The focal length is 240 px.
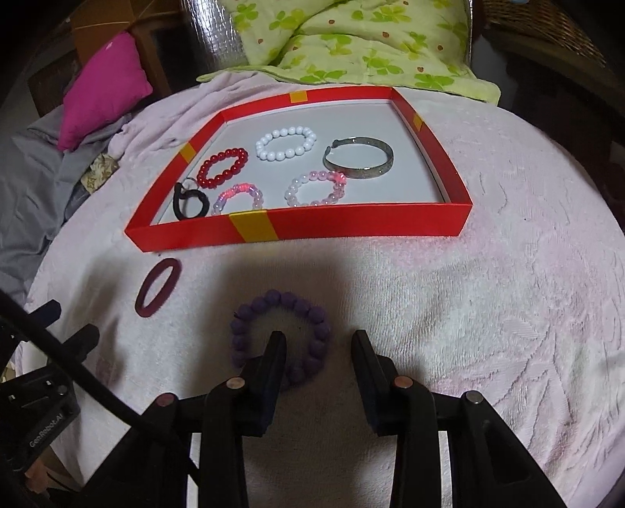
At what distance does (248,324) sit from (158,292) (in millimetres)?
91

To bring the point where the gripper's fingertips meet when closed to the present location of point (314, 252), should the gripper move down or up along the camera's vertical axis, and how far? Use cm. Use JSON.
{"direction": "up", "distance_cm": 5.1}

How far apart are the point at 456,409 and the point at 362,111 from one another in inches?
12.77

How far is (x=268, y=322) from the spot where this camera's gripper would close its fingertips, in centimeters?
3.0

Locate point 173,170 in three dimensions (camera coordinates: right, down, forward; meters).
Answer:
(-0.161, -0.118, 0.217)

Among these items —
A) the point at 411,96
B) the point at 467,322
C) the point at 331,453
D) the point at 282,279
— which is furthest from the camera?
the point at 411,96

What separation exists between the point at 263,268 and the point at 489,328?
0.145 metres

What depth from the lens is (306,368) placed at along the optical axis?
114 millimetres

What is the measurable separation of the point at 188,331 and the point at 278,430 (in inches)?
3.31

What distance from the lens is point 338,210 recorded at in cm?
13.2

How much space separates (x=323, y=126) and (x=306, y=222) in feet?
0.561

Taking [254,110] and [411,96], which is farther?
[411,96]

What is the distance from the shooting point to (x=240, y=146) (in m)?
0.243

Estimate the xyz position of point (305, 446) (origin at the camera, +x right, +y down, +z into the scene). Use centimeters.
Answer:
(-0.6, 8.2, 9.4)

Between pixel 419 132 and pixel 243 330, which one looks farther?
pixel 419 132

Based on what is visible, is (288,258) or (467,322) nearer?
(467,322)

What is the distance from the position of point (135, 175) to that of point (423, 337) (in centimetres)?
48.4

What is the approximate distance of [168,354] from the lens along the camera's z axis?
130 mm

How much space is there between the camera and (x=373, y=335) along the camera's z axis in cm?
11.9

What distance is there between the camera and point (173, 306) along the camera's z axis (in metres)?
0.149

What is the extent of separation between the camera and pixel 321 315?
5.00 inches

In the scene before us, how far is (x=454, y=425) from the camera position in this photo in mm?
62

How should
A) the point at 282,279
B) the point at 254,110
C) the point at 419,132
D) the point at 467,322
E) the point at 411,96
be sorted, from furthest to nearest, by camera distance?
1. the point at 411,96
2. the point at 254,110
3. the point at 419,132
4. the point at 282,279
5. the point at 467,322

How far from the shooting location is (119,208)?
250mm

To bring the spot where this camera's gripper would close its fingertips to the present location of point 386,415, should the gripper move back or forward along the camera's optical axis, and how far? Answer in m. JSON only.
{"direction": "back", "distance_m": 0.062}

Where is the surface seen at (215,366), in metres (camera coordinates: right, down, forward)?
(-0.058, 0.052, 0.122)

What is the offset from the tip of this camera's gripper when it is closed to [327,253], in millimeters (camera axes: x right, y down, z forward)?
(6, -50, 21)
